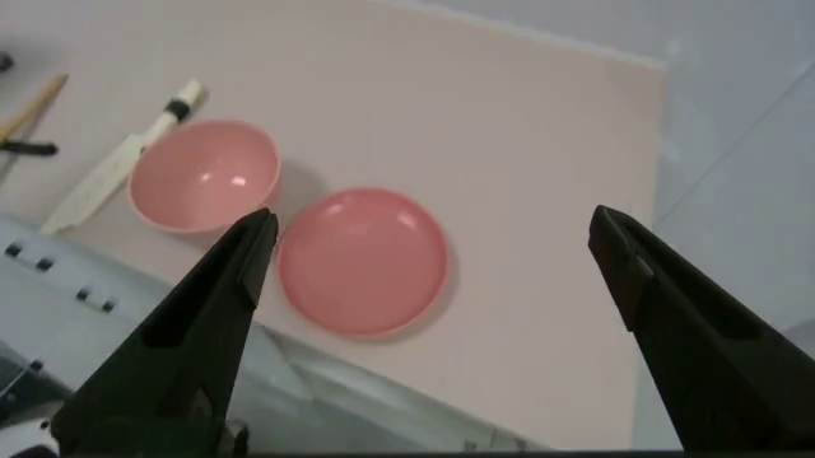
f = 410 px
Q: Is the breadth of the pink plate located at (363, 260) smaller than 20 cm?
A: Yes
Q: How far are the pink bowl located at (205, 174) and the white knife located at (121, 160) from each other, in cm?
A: 12.3
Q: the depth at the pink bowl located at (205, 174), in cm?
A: 47.3
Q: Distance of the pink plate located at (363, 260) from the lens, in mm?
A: 437
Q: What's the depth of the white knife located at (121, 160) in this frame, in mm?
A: 502
